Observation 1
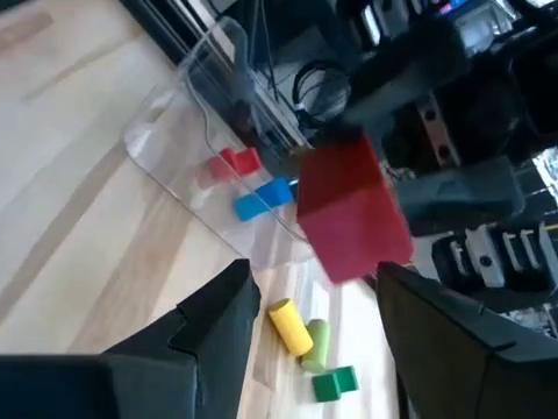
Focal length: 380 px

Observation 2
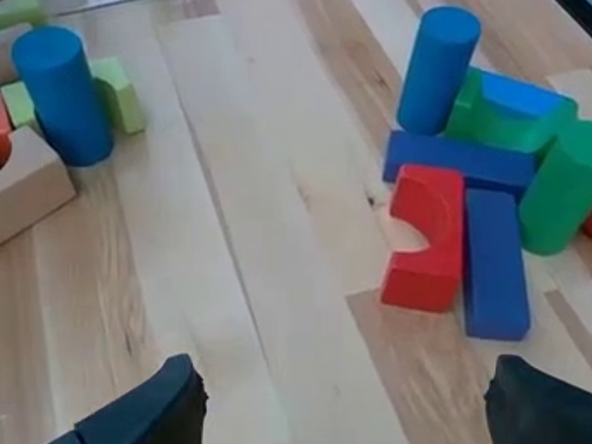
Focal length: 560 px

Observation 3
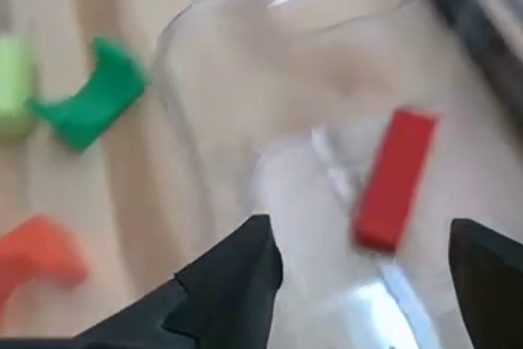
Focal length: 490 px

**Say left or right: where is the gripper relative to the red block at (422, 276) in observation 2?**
left

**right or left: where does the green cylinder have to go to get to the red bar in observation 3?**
right

